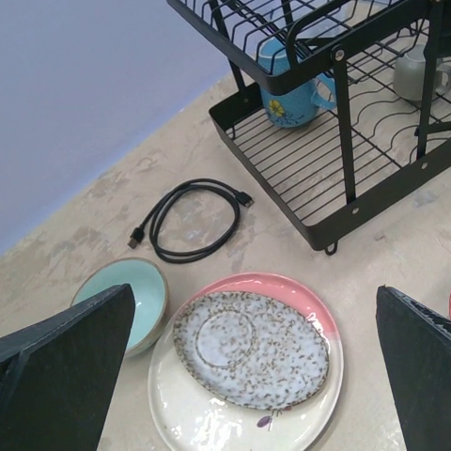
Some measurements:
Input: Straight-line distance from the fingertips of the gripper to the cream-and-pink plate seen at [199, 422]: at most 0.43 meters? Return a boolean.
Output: true
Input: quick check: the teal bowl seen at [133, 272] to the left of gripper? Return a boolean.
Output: true
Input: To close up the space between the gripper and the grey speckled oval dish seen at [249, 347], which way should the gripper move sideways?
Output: left
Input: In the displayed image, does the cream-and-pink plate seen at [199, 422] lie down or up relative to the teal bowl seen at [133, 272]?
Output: down
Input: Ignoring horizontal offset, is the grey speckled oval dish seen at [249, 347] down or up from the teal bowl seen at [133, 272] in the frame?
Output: down
